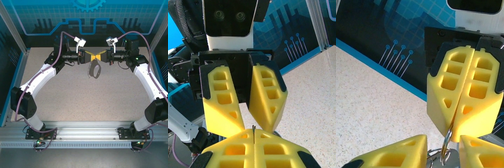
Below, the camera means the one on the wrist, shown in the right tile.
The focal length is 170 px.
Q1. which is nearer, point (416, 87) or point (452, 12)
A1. point (452, 12)

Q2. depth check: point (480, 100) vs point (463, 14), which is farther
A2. point (463, 14)

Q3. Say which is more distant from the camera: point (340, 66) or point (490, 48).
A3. point (340, 66)

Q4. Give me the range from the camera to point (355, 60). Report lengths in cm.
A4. 69.3

